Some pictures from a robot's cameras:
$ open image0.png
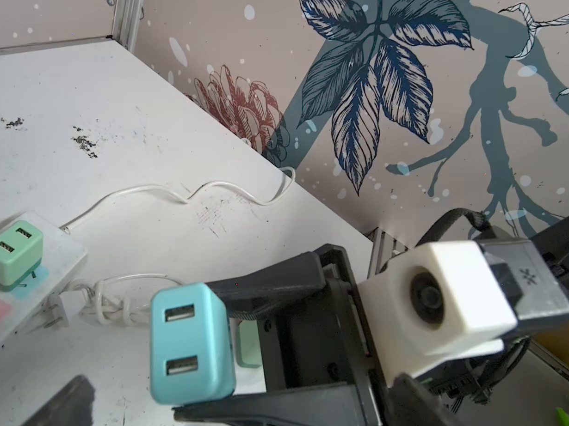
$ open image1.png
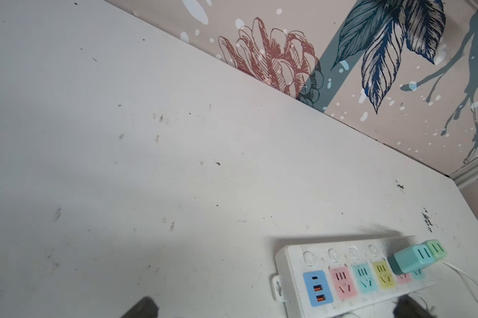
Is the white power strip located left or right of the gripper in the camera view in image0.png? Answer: left
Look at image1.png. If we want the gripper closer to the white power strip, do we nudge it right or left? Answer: right
